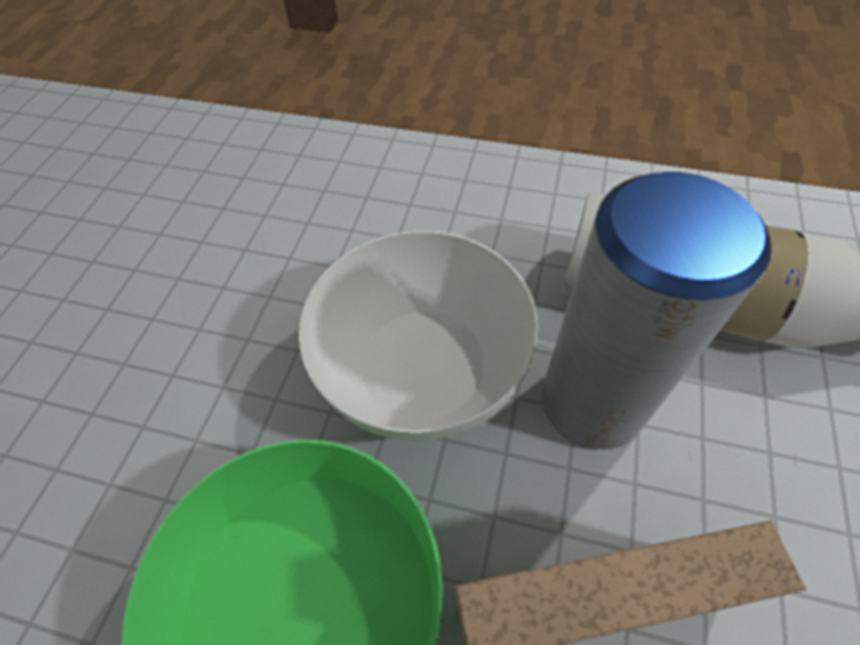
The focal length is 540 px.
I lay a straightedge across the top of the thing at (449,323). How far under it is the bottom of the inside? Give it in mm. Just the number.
42

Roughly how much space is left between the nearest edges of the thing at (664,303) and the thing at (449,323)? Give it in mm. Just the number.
8

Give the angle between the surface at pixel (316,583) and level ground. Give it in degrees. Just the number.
0

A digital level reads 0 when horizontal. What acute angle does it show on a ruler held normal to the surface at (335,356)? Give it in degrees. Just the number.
38

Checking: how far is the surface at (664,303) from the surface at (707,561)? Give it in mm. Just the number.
86

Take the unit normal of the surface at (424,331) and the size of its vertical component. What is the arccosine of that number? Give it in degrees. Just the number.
0

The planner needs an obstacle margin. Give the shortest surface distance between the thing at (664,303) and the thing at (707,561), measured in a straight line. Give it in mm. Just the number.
52

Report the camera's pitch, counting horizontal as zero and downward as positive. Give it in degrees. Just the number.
57

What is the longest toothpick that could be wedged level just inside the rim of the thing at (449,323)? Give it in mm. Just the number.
109

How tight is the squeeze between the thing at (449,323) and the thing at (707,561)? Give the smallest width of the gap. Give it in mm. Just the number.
60

